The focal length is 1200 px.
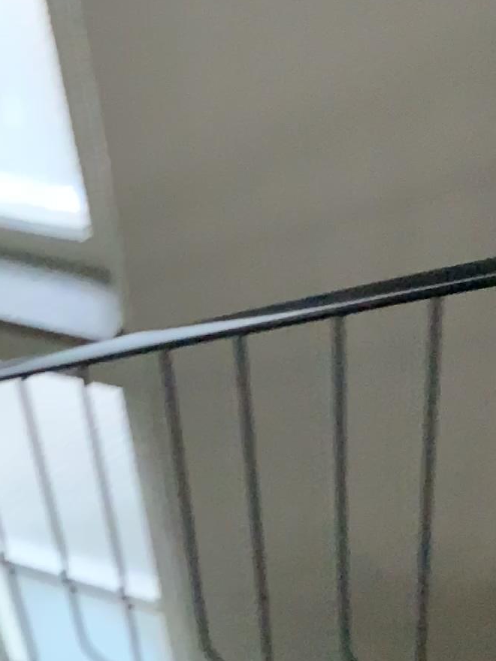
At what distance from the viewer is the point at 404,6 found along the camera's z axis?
5.42 ft

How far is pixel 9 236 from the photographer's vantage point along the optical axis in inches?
102

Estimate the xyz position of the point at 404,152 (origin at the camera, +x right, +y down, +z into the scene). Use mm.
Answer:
(236, -269, 1801)

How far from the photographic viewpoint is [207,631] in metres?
2.71

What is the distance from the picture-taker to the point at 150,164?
6.59 ft

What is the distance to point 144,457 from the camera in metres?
2.57

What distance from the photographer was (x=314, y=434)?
228cm

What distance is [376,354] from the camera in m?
2.10

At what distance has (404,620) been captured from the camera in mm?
2499

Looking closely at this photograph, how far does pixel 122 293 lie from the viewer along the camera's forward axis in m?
2.26
